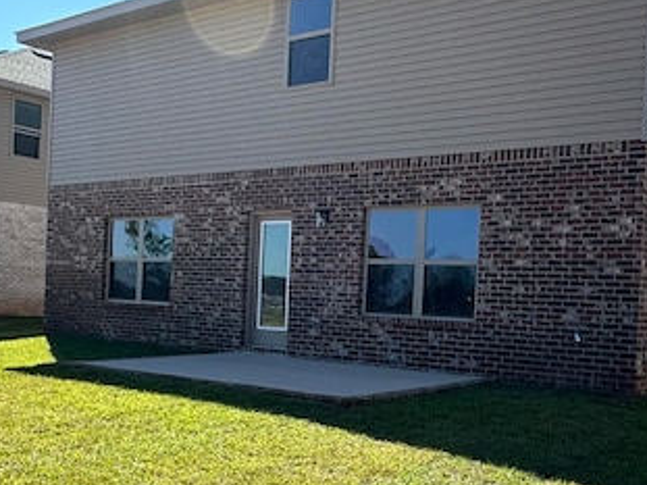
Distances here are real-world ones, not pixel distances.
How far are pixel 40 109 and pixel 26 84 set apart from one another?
90 cm

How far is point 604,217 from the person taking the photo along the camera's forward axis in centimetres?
854

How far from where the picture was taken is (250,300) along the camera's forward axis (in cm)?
1166

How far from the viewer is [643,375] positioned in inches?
327

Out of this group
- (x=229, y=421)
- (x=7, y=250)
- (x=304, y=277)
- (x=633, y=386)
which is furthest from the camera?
(x=7, y=250)

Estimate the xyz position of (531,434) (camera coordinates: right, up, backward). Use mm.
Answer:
(1695, -1563, -6134)

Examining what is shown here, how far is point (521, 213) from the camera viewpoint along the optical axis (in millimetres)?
9103

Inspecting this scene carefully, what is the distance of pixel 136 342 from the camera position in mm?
12737

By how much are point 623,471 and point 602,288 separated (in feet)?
11.9

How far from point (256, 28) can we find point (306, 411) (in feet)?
22.8

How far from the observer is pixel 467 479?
4.74 metres

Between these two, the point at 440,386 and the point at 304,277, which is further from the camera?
the point at 304,277

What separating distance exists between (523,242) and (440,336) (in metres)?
1.57

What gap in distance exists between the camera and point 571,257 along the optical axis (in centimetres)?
871

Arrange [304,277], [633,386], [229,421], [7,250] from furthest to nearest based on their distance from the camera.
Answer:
[7,250]
[304,277]
[633,386]
[229,421]

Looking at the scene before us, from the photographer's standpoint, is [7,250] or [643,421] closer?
[643,421]

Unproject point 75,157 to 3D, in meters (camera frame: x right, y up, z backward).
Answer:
(-4.52, 1.53, -14.22)

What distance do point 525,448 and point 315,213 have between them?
5.82 m

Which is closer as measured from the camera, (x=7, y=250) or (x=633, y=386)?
(x=633, y=386)

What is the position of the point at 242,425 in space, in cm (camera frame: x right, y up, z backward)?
(-65, -147, -605)

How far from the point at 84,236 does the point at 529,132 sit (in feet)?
27.4

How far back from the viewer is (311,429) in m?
5.99

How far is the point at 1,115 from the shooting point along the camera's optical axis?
19.4 m
